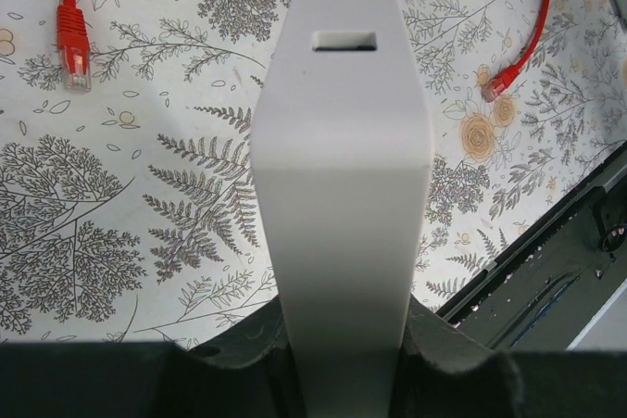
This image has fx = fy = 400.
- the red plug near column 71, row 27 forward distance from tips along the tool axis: 137 millimeters
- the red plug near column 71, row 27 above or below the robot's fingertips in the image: above
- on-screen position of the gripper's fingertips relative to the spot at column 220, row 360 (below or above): above
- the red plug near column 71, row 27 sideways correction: left by 150 millimeters
